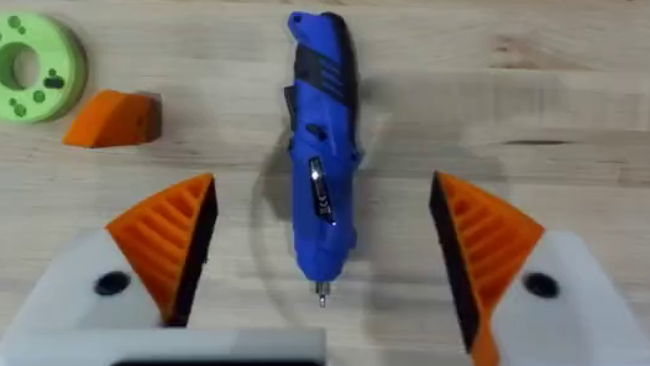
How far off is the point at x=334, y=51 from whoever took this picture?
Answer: 32.8 centimeters
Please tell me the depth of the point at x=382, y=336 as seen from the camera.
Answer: 39.1 centimeters
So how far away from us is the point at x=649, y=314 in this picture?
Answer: 38.6 centimeters
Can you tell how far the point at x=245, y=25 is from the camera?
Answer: 36.1 centimeters
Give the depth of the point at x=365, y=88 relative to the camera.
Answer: 36.6 centimeters
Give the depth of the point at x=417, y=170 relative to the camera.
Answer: 37.4 centimeters
